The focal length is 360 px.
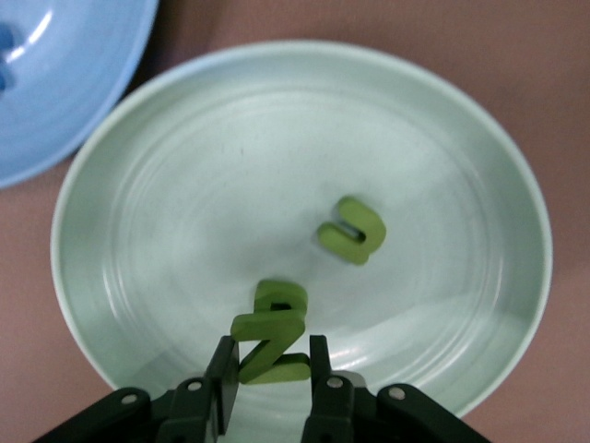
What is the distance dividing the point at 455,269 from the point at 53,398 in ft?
0.787

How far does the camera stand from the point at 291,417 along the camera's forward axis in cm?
19.5

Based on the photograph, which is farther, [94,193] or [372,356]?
[372,356]

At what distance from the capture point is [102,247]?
0.488ft

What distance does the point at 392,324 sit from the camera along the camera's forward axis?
6.90 inches

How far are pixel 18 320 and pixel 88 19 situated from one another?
15.9cm

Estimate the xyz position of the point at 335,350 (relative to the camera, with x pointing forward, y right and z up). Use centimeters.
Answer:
(18.4, 2.0, -6.6)

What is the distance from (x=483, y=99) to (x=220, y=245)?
4.84 inches

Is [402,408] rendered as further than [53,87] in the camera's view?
No

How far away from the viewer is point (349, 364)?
18.7cm

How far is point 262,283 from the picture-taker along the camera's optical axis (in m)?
0.165

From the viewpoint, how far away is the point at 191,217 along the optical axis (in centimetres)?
15.4

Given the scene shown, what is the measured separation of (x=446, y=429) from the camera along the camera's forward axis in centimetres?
9.2

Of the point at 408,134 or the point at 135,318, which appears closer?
the point at 408,134

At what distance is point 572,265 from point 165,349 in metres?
0.200

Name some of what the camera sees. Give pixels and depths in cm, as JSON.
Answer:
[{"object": "pale green plate", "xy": [166, 165], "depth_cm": 14.1}]

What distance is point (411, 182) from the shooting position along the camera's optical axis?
143 mm

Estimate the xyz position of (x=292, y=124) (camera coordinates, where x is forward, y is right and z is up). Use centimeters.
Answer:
(13.5, -0.2, 3.7)
